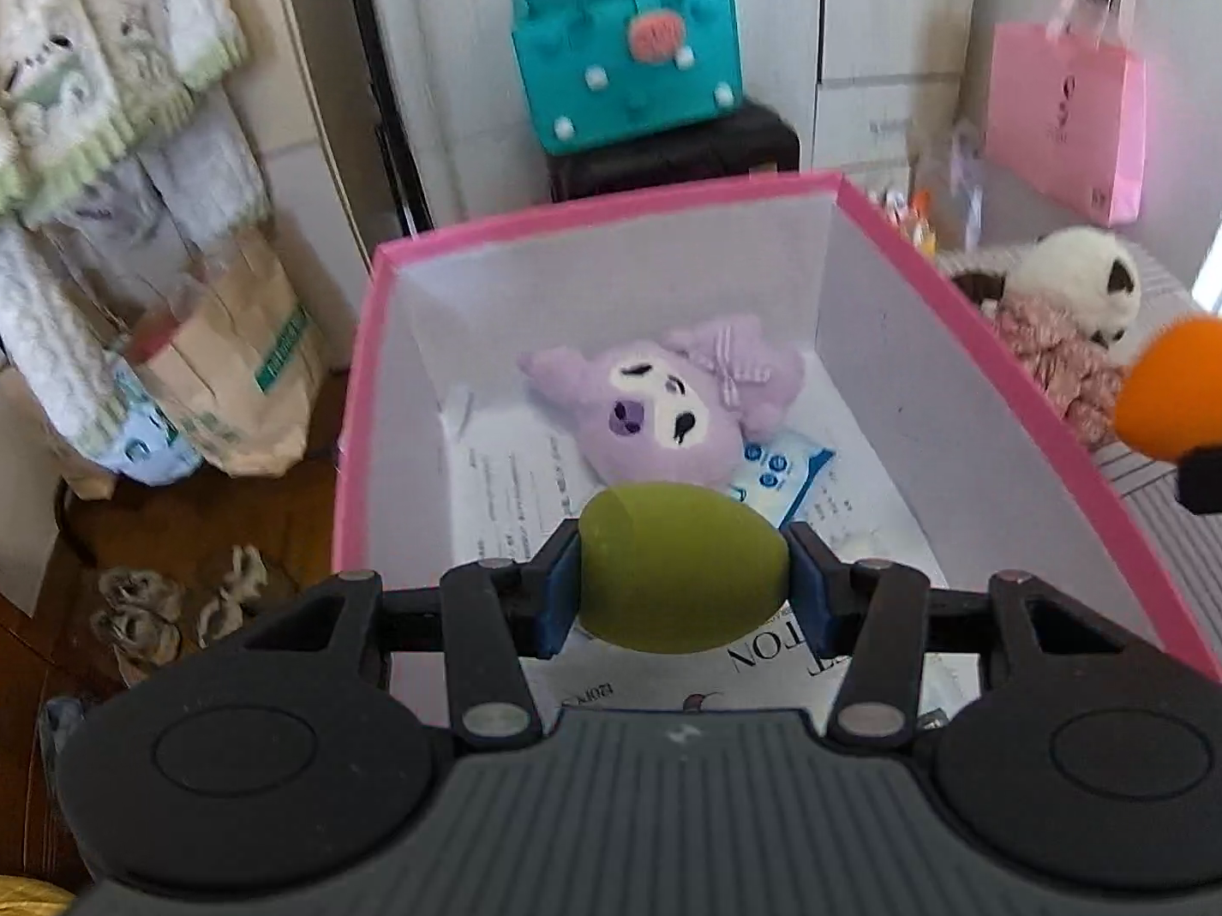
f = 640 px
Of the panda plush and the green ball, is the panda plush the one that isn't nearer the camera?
yes
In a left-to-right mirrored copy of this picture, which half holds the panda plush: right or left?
left
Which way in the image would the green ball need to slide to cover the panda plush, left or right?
right
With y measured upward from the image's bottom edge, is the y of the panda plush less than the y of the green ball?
no
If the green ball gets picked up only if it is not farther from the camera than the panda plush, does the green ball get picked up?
yes
